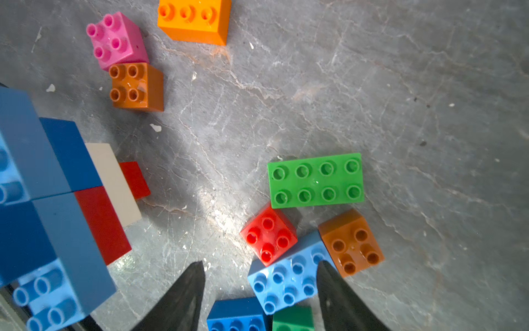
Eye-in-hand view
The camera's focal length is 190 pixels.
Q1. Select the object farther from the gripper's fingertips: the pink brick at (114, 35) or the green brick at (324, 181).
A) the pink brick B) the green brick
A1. A

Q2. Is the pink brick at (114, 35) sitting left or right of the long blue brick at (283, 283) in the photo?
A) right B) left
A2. B

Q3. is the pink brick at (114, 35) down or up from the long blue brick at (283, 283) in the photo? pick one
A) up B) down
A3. A

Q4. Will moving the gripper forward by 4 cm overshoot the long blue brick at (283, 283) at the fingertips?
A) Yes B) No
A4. A

